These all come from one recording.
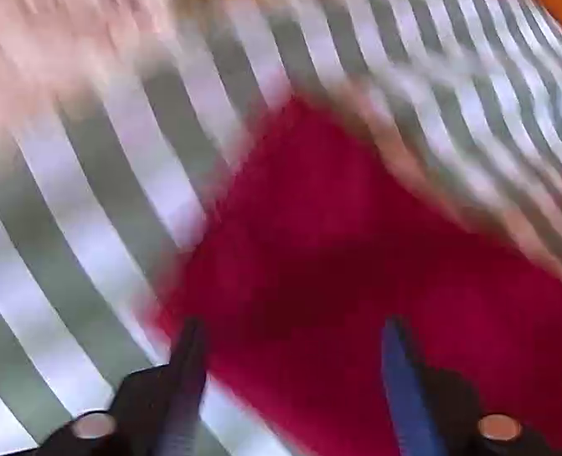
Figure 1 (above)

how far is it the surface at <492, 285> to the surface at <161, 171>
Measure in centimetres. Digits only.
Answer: 12.8
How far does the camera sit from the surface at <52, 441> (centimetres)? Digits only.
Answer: 7.1
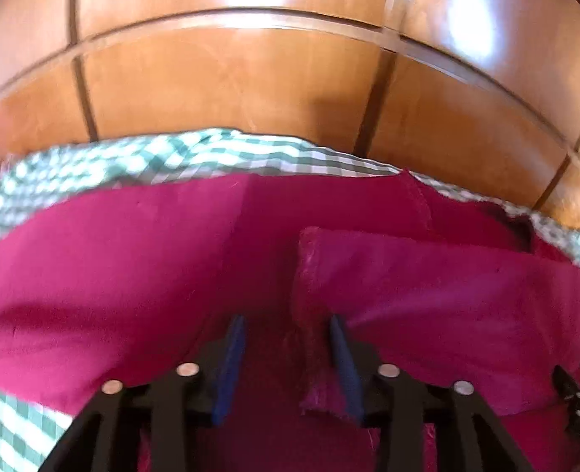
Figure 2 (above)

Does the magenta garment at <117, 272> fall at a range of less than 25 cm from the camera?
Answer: Yes.
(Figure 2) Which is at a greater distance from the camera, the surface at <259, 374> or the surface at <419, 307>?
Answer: surface at <419, 307>
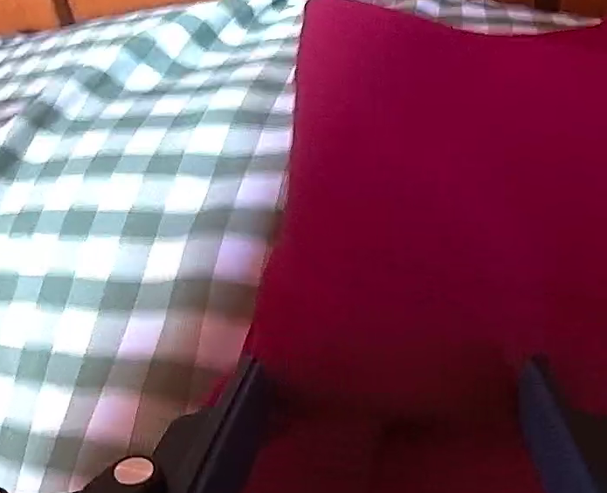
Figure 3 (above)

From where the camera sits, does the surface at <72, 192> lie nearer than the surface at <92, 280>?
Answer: No.
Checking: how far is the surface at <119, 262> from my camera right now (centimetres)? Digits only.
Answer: 18.1
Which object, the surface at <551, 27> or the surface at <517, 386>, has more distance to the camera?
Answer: surface at <551, 27>
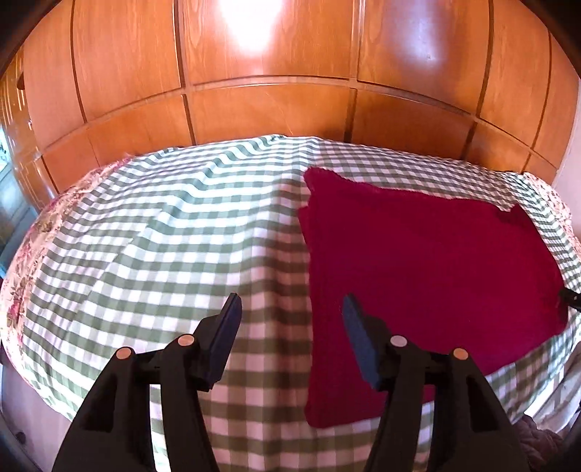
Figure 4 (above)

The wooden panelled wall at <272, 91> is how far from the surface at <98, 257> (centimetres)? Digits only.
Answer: 47.1
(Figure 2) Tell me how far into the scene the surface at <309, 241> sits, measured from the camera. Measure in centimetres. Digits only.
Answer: 14.8
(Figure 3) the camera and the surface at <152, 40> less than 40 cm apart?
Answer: Yes.
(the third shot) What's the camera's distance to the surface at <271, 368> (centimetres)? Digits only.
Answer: 13.0
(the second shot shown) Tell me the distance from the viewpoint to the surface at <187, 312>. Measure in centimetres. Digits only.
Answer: 12.6
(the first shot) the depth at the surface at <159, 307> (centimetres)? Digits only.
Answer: 13.6
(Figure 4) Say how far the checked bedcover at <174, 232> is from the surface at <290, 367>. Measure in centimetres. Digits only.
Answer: 21.8
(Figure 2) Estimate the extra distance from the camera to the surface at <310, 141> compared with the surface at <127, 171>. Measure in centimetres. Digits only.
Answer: 9.6
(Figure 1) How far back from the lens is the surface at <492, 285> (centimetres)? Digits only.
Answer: 18.6
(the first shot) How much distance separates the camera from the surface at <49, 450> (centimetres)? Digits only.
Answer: 6.9
